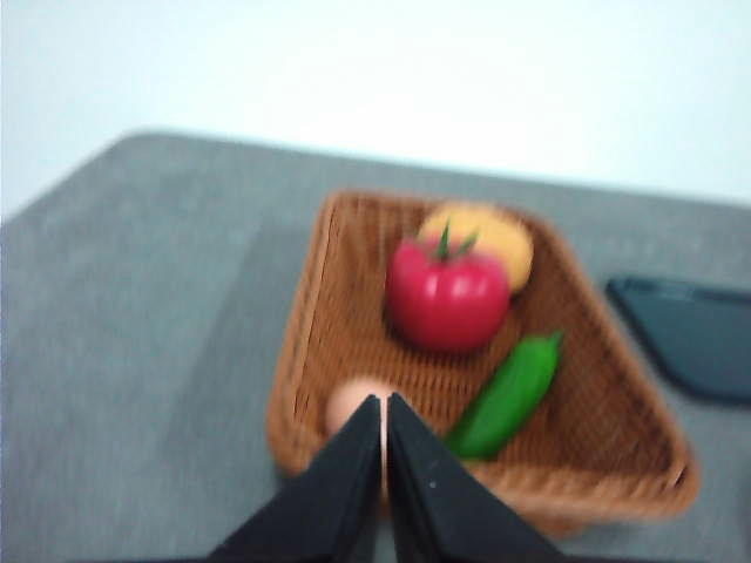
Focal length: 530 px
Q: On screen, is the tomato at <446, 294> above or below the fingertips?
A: The tomato at <446, 294> appears above the fingertips in the image.
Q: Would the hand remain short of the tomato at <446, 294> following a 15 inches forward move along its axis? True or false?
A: False
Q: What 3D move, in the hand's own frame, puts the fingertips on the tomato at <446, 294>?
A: It's 1.5 inches to the right, 2.0 inches down and 7.9 inches forward.
